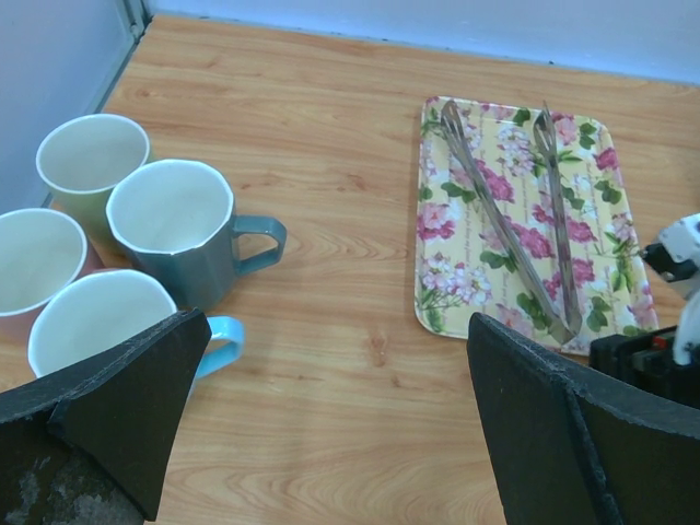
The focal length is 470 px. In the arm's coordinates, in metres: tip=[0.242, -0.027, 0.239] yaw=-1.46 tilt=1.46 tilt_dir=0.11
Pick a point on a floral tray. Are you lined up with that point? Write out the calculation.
Floral tray: pixel (467, 279)
Going straight down, the gripper lands at: (316, 463)
Offset right in the image ≈ 0.133 m
Offset up in the image ≈ 0.157 m
Image right, in the arm's axes = (cos(yaw), sin(yaw)) = (cos(-1.46), sin(-1.46)) = (0.111, -0.994)
Image up, in the arm's axes = (-sin(yaw), cos(yaw)) = (0.994, 0.111)
Move = offset right × image right + offset up × image up = 0.133 × (0.111, -0.994) + 0.157 × (0.994, 0.111) = (0.171, -0.115) m
New position = tip + move = (0.242, -0.027) + (0.171, -0.115) = (0.413, -0.142) m
Distance to move = √(0.171² + (-0.115)²) = 0.206 m
Lined up (within 0.02 m)? 0.206 ≥ 0.02, so no
